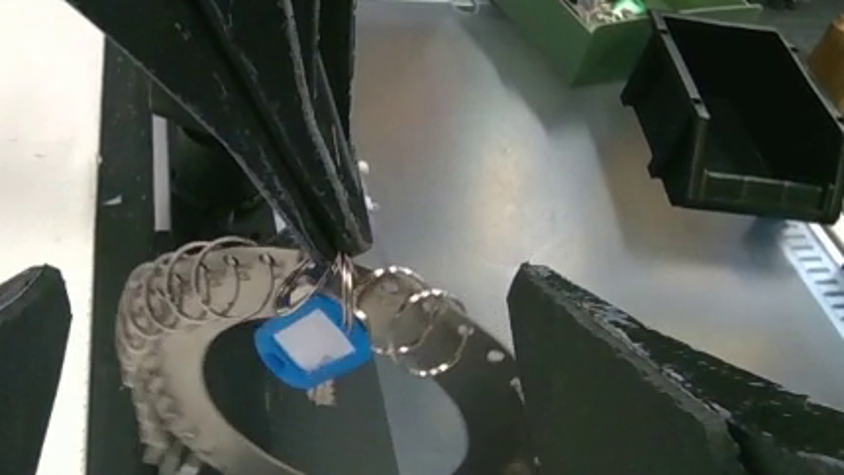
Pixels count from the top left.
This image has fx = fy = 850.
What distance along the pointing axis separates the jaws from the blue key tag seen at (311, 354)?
2 centimeters in the pointing direction.

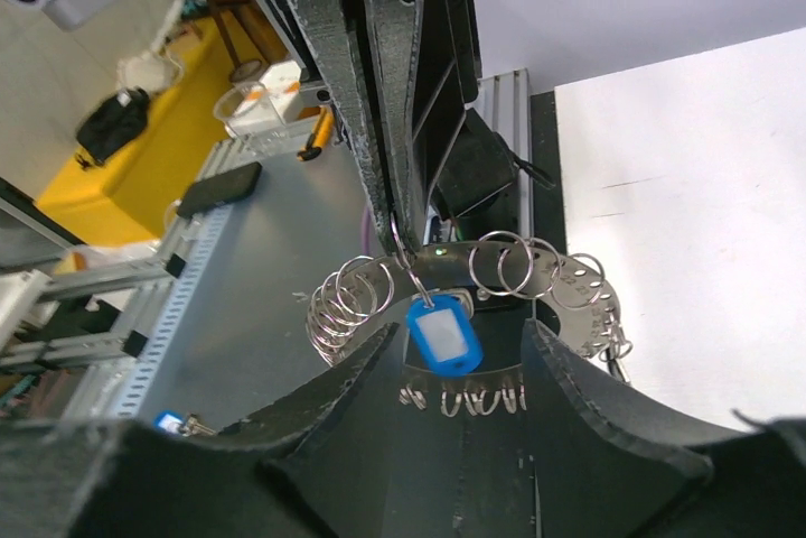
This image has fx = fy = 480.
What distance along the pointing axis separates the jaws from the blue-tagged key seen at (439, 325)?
2 centimeters in the pointing direction.

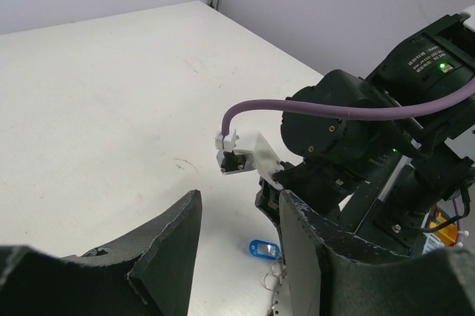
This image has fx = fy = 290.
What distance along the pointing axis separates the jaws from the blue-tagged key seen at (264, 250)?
8 centimeters in the pointing direction.

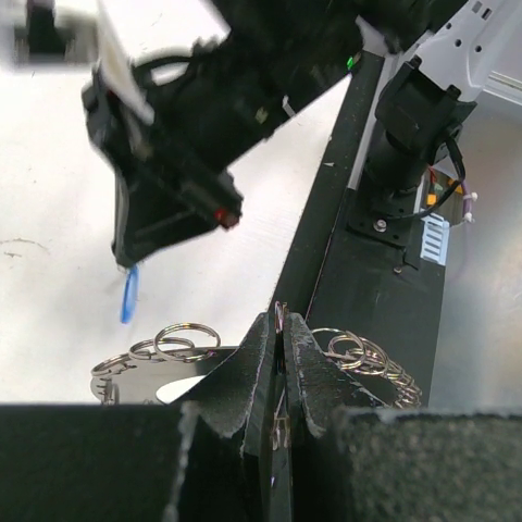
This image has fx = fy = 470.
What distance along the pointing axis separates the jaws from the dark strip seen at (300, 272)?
21 centimeters in the pointing direction.

